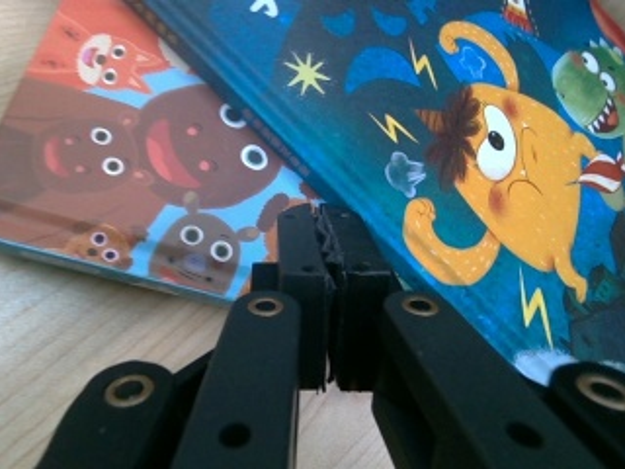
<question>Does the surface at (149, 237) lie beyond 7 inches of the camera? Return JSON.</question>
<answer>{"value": false}</answer>
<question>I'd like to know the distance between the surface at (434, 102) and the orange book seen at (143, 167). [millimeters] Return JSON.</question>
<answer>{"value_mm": 110}</answer>
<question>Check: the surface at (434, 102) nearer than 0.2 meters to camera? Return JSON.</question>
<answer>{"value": true}</answer>
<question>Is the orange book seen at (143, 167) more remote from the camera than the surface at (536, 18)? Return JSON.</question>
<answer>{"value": false}</answer>
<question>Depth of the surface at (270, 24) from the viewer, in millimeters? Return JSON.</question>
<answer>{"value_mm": 135}</answer>
